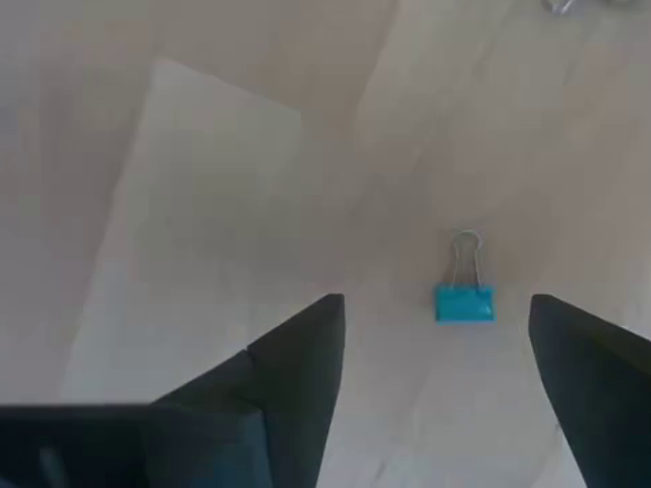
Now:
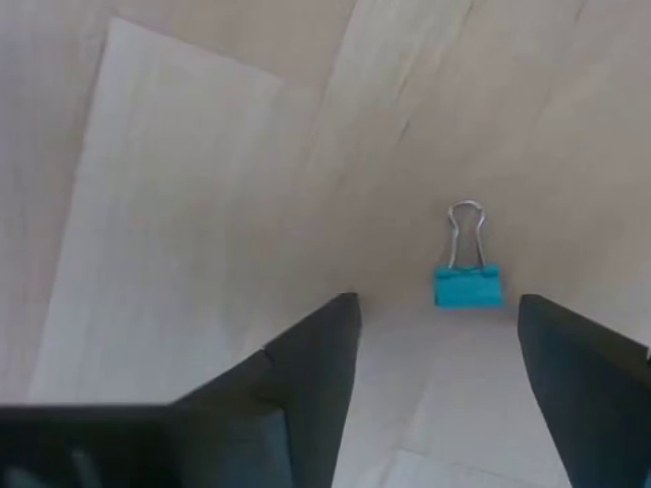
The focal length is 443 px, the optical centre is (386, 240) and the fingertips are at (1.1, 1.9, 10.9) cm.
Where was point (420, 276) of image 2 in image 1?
[422, 294]
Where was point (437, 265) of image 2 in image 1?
[439, 284]
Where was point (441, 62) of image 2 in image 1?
[454, 108]
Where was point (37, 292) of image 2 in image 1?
[70, 295]
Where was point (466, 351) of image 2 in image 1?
[460, 360]
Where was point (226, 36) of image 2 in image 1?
[262, 79]
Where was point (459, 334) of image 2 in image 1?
[454, 345]
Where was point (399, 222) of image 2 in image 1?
[407, 247]
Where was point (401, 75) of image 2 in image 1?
[417, 117]
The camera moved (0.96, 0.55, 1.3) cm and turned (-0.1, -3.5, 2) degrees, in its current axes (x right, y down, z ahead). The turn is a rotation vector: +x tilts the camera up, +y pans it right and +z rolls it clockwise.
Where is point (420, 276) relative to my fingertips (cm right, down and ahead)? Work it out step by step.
Match in image 1: (422, 294)
Lens distortion: small
Without the rotation = (422, 294) rotated by (0.1, 3.5, -2) degrees = (451, 292)
Shift in x = 451 − 420 = 31 px
Pixels from centre = 451 − 386 = 65 px
Depth = (focal length × move right − pixels from centre × move ahead) ÷ shift = (443 × 0.96 − 65 × 1.3) ÷ 31 = (425.28 − 84.5) ÷ 31 = 340.78 ÷ 31 = 11.0 cm
Right of the camera = (x − centre x) × depth ÷ focal length = (420 − 386) × 11.0 ÷ 443 = 0.8 cm
Down from the camera = (y − centre y) × depth ÷ focal length = (276 − 240) × 11.0 ÷ 443 = 0.9 cm
Offset = (right, down, depth) − fingertips = (0.8, 0.9, 11.0) − (1.1, 1.9, 10.9) = (-0.3, -1.0, 0.1) cm
Between the fingers? yes
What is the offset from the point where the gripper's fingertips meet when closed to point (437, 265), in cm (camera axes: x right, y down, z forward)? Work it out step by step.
Match in image 1: (439, 284)
Lens distortion: small
Without the rotation = (439, 284) rotated by (0.1, 3.5, -2) degrees = (468, 281)
Shift in x = 468 − 437 = 31 px
Pixels from centre = 468 − 386 = 82 px
Depth = (focal length × move right − pixels from centre × move ahead) ÷ shift = (443 × 0.96 − 82 × 1.3) ÷ 31 = (425.28 − 106.6) ÷ 31 = 318.68 ÷ 31 = 10.3 cm
Right of the camera = (x − centre x) × depth ÷ focal length = (437 − 386) × 10.3 ÷ 443 = 1.2 cm
Down from the camera = (y − centre y) × depth ÷ focal length = (265 − 240) × 10.3 ÷ 443 = 0.6 cm
Offset = (right, down, depth) − fingertips = (1.2, 0.6, 10.3) − (1.1, 1.9, 10.9) = (0.1, -1.3, -0.6) cm
Between the fingers? maybe
